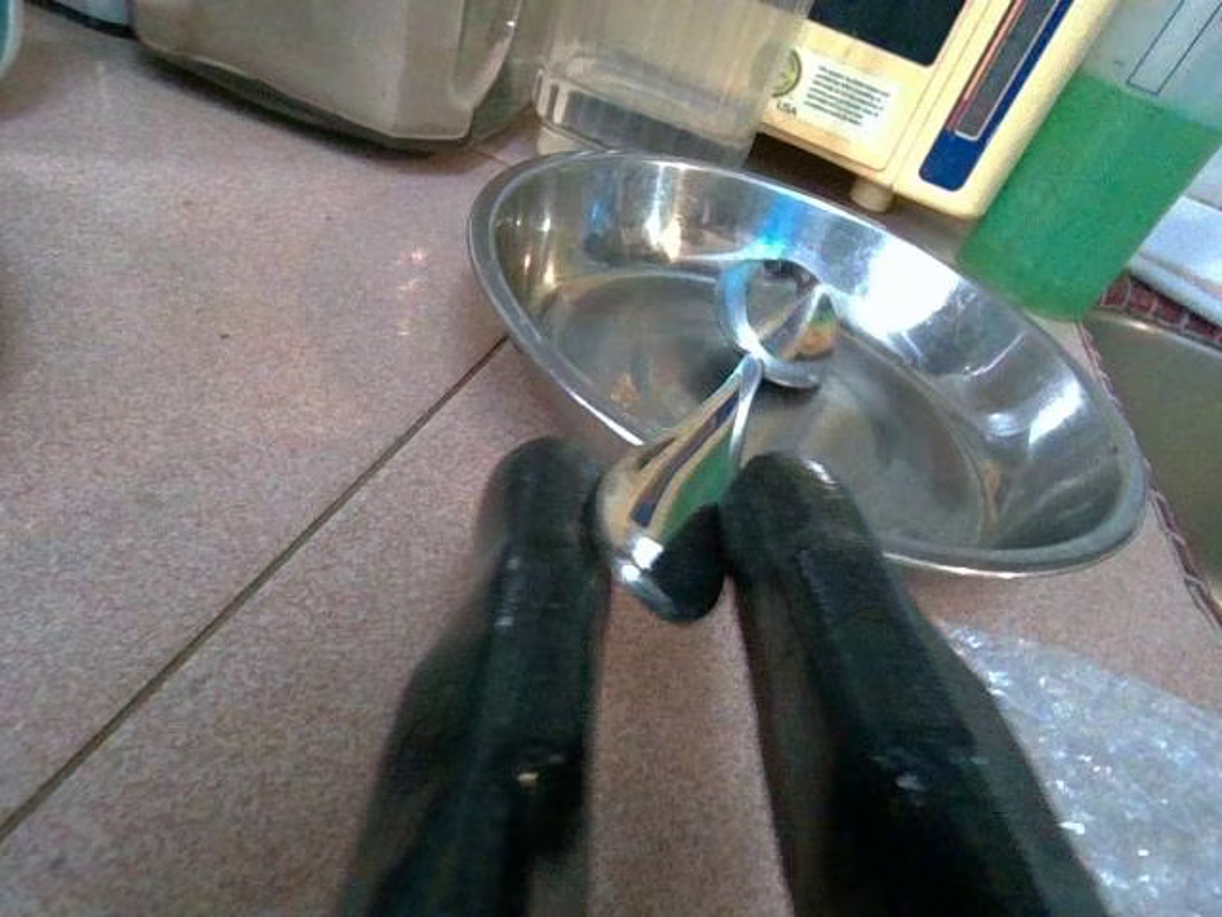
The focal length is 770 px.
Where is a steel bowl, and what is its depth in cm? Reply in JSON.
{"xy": [986, 457], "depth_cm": 20.3}
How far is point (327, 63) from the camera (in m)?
0.22
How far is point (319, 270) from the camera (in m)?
0.19
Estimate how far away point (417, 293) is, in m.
0.19
